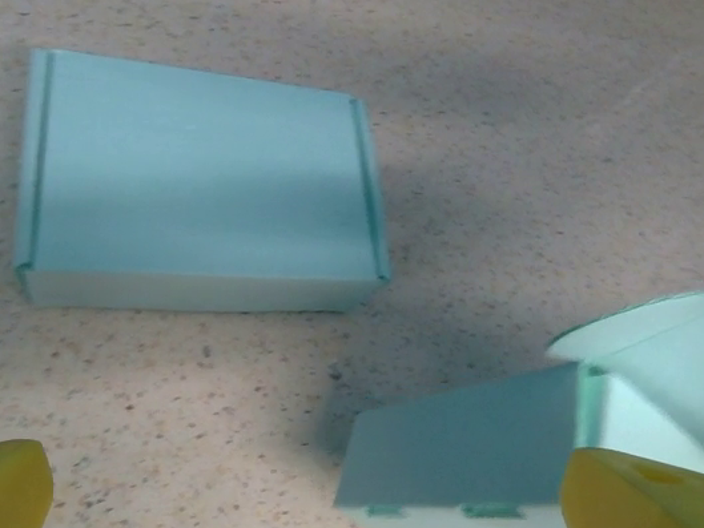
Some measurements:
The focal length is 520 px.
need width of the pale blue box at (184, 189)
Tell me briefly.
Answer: 4in wide.
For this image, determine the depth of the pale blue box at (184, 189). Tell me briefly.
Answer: 9in from the camera.
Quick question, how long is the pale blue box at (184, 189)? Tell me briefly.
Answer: 6in, roughly.
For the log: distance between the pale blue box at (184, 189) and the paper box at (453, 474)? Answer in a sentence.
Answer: My estimate is 6in.
